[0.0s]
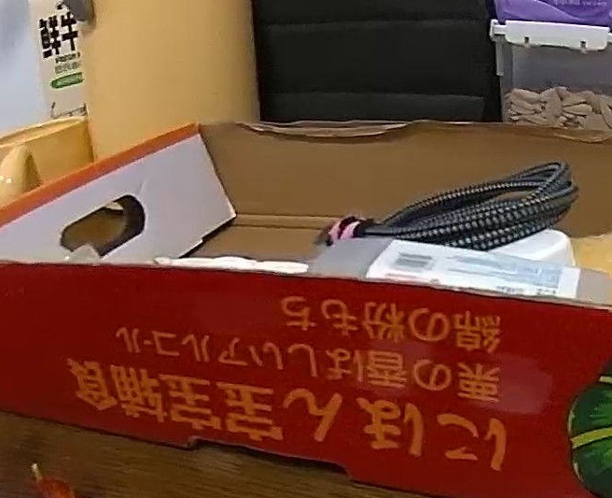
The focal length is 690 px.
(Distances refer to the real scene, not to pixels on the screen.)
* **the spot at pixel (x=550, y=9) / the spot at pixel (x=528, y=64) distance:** 46mm.
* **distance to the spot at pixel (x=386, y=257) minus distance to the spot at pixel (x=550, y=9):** -274mm.
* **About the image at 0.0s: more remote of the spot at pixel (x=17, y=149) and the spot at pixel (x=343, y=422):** The spot at pixel (x=17, y=149).
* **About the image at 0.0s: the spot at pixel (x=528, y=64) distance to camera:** 490mm.
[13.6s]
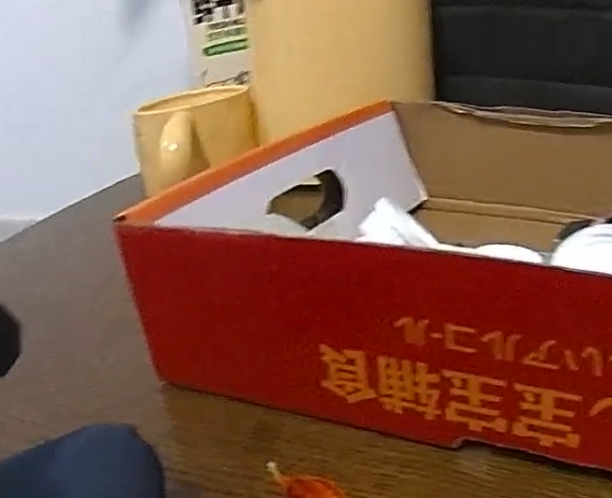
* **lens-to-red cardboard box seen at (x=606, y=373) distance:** 168mm.
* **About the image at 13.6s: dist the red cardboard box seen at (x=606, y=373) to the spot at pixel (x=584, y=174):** 236mm.
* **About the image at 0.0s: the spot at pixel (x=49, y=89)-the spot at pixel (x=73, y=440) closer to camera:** The spot at pixel (x=73, y=440).
